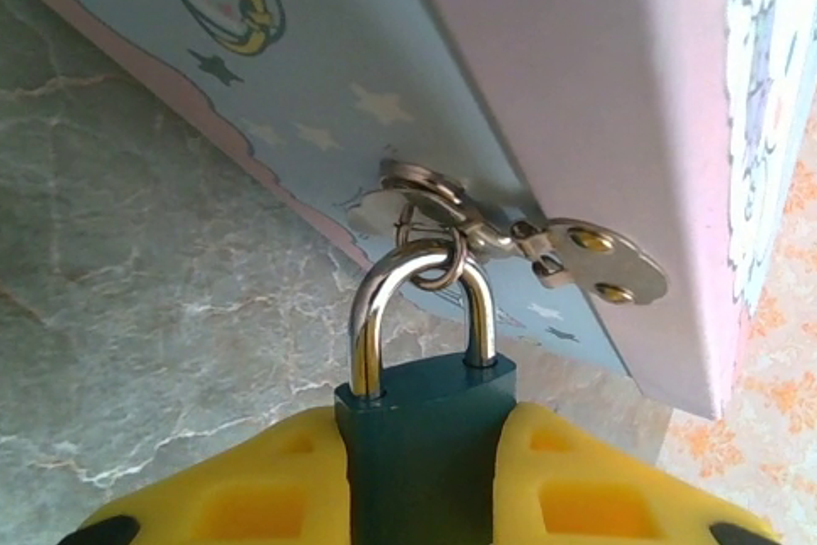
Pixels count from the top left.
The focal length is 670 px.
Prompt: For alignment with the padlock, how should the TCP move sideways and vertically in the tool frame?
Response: right 0.0 cm and up 1.4 cm

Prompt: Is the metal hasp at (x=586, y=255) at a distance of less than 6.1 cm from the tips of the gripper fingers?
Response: yes

